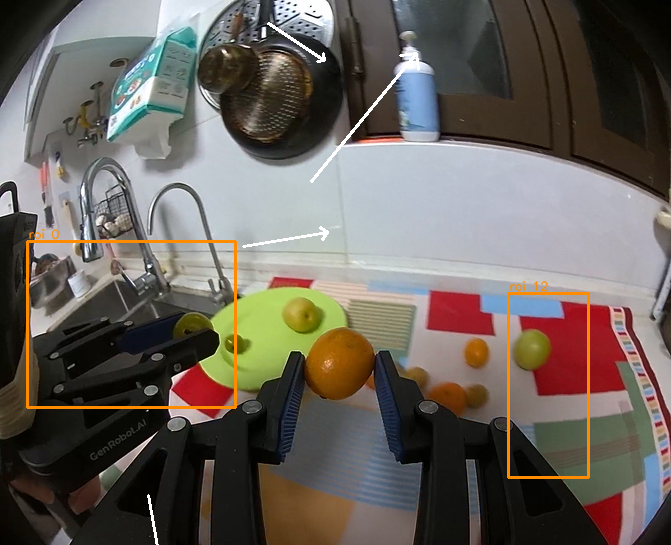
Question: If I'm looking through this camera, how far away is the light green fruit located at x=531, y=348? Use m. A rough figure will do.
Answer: It's 0.24 m away.

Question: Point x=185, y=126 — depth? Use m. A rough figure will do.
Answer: About 0.40 m.

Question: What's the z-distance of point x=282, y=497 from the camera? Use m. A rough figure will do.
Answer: 0.17 m from the camera.

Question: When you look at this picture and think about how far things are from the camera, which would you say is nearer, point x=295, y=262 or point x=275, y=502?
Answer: It looks like point x=275, y=502 is nearer.

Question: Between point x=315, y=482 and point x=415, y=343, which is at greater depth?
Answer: It's point x=415, y=343.

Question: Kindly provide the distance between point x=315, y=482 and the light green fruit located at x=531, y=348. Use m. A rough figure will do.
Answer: roughly 0.27 m

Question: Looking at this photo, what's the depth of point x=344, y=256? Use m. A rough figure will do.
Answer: Estimated at 0.46 m.

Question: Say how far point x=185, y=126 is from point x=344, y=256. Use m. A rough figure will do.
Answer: Around 0.45 m.

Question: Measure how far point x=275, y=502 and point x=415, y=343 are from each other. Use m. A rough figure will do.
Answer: approx 0.26 m

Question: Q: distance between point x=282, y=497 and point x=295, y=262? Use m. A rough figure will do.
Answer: That's roughly 0.40 m.

